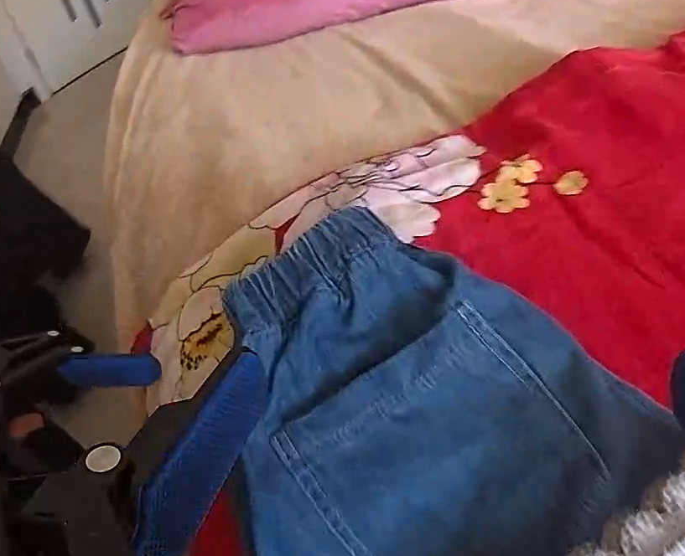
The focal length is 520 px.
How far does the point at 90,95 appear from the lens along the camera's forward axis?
6.966 ft

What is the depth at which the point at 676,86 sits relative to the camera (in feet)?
0.872

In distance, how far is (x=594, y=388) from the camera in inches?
7.11

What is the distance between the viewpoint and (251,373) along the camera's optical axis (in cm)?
11.8

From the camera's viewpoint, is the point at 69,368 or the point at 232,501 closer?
the point at 232,501

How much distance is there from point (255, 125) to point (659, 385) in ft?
1.212

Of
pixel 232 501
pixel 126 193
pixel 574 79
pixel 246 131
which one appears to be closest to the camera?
pixel 232 501

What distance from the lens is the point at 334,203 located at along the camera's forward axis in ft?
1.056

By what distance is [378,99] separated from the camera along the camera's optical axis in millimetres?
418

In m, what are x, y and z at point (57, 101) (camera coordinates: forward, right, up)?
(2.276, -1.527, 0.823)

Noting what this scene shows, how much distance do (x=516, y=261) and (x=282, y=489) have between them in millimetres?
163

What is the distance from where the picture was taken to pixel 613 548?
0.139 metres

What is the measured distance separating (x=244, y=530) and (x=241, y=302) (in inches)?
3.93

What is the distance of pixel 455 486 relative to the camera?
0.187 metres

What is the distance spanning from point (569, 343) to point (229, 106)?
1.290 feet

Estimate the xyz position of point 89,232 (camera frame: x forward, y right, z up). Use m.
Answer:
(1.244, -0.674, 0.097)

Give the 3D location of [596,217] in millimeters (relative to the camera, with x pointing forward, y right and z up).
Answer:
(258, 139, 32)

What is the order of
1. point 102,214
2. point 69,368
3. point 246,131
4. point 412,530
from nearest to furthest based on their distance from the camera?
point 412,530
point 69,368
point 246,131
point 102,214

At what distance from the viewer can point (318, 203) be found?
1.094 feet

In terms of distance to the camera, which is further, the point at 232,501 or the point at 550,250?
the point at 550,250

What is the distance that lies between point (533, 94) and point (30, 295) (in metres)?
0.995

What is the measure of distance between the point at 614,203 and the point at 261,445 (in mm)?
222
